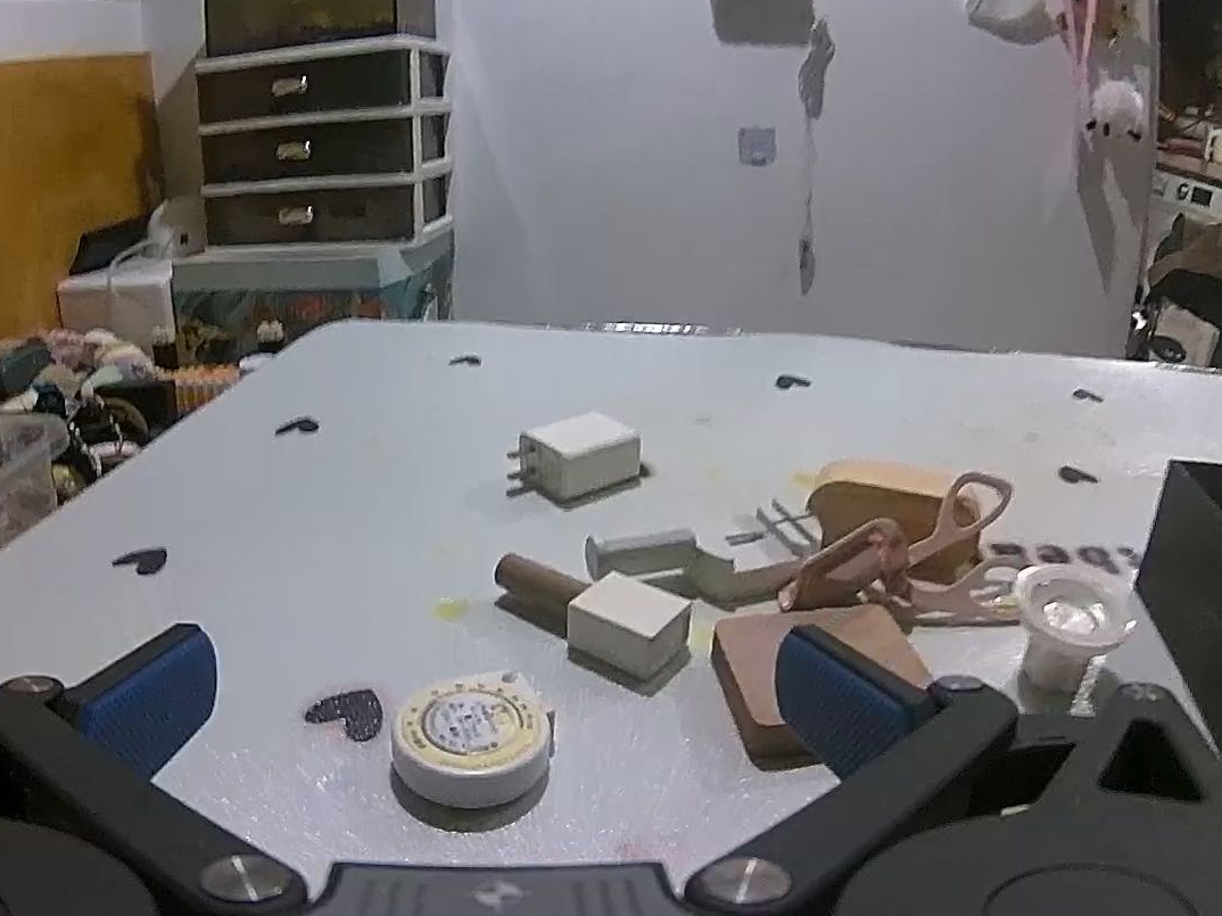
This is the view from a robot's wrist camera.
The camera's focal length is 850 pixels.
From which side should air be blown at the tan case at <883, 493> to move it away from the photo's middle, left or right? left
With fake shallow focus locked on the nearest part of the scene, which of the white charger or the white tape roll would look crisper? the white tape roll
If you ran np.flipud on the photo, which side would the tan case at <883, 493> appear on, right or left? right
